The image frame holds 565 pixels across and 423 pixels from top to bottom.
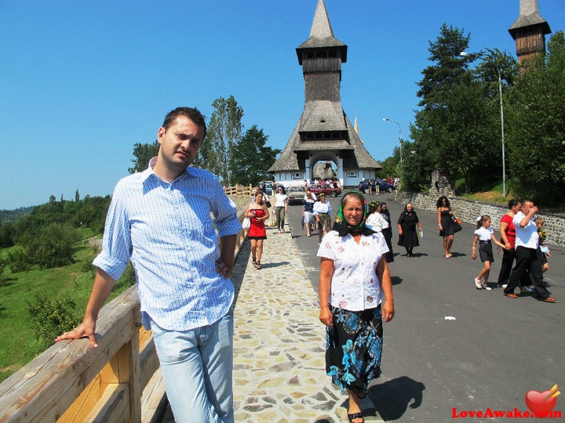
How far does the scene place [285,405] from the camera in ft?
14.7

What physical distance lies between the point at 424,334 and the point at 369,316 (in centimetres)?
296

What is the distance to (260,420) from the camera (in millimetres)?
4188

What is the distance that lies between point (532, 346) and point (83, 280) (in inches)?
1893

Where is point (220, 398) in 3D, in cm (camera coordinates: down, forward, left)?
(106, 271, 35)

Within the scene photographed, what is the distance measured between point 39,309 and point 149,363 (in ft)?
101

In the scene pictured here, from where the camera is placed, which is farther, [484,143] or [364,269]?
[484,143]

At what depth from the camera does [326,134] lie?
57.4 m

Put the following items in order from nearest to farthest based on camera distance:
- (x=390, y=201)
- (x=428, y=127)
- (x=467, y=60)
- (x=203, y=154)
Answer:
(x=428, y=127) → (x=390, y=201) → (x=467, y=60) → (x=203, y=154)

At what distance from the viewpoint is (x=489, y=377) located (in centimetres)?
503

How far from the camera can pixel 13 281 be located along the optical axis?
5594 centimetres

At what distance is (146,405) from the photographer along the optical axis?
4043 mm

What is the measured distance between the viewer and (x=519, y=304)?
8.36 metres

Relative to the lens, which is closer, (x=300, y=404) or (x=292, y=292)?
(x=300, y=404)

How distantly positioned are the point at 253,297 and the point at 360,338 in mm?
5090

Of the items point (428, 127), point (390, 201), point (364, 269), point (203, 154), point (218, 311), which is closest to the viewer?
point (218, 311)

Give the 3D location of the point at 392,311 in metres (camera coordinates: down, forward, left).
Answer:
(0.87, 4.15, -0.96)

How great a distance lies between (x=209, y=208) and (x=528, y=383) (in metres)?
3.98

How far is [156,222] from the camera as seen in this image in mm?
2619

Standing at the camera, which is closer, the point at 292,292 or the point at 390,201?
the point at 292,292

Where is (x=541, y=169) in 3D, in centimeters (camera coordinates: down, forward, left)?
(-171, 1947, -1055)

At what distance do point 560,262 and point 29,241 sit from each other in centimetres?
6668

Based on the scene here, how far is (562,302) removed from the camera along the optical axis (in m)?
8.48
